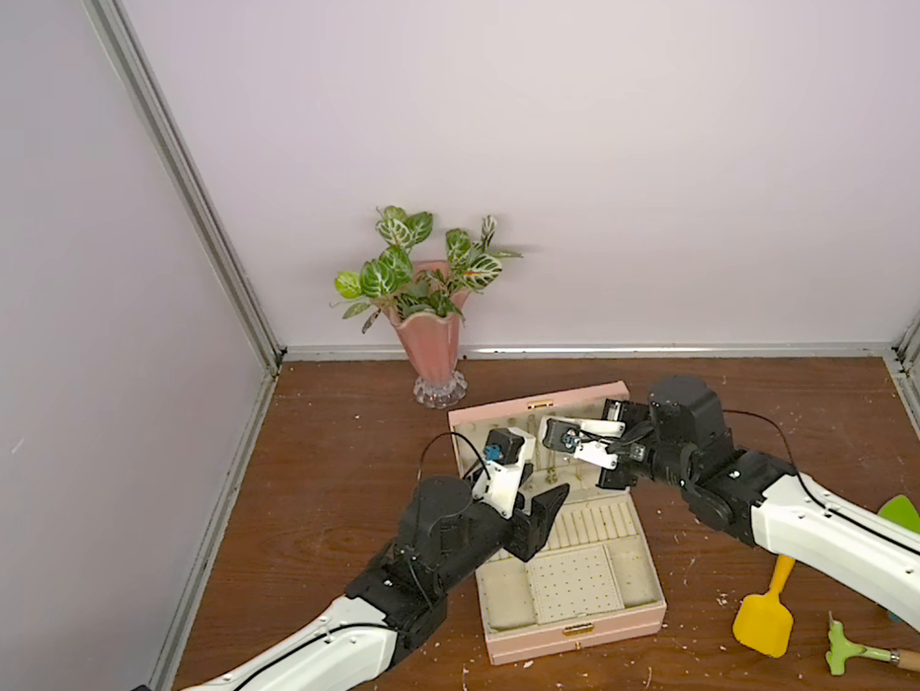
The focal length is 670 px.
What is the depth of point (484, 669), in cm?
87.1
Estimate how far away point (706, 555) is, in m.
0.974
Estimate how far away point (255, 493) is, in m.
1.063
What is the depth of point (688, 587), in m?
0.944
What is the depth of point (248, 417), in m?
1.219
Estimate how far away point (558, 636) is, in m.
0.837
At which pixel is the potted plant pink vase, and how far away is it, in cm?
(424, 300), 103.4 cm
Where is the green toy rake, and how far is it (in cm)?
(840, 647), 88.8 cm
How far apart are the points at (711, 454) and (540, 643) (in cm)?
35.2
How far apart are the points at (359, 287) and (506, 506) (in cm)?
40.3
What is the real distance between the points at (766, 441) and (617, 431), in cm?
47.0
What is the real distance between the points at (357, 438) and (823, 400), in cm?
80.5
